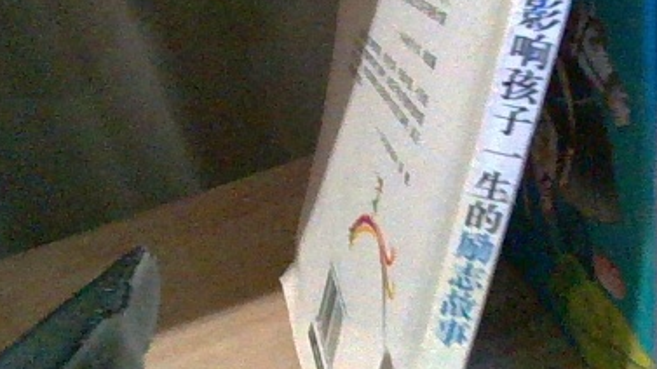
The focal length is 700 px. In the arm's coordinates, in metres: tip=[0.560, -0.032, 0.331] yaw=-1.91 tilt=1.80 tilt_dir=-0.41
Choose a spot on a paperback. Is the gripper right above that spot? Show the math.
Paperback: pixel (462, 141)
Spot straight below the gripper: below the image
Offset right in the image ≈ 0.014 m
Offset up in the image ≈ 0.021 m
Image right, in the arm's axes = (cos(yaw), sin(yaw)) = (cos(-1.91), sin(-1.91)) = (-0.333, -0.943)
Image up, in the arm's axes = (-sin(yaw), cos(yaw)) = (0.943, -0.333)
Move = offset right * image right + offset up * image up = 0.014 * (-0.333, -0.943) + 0.021 * (0.943, -0.333) = (0.015, -0.020) m
Goal = tip + move = (0.560, -0.032) + (0.015, -0.020) = (0.575, -0.052) m
Length of the move = sqrt(0.015^2 + (-0.020)^2) = 0.025 m
Lined up (within 0.02 m)? 0.025 >= 0.02, so no
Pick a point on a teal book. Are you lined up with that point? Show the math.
Teal book: pixel (610, 141)
Spot straight below the gripper: below the image
Offset right in the image ≈ 0.053 m
Offset up in the image ≈ 0.069 m
Image right, in the arm's axes = (cos(yaw), sin(yaw)) = (cos(-1.91), sin(-1.91)) = (-0.333, -0.943)
Image up, in the arm's axes = (-sin(yaw), cos(yaw)) = (0.943, -0.333)
Move = offset right * image right + offset up * image up = 0.053 * (-0.333, -0.943) + 0.069 * (0.943, -0.333) = (0.047, -0.073) m
Goal = tip + move = (0.560, -0.032) + (0.047, -0.073) = (0.607, -0.105) m
Length of the move = sqrt(0.047^2 + (-0.073)^2) = 0.087 m
Lined up (within 0.02 m)? 0.087 >= 0.02, so no
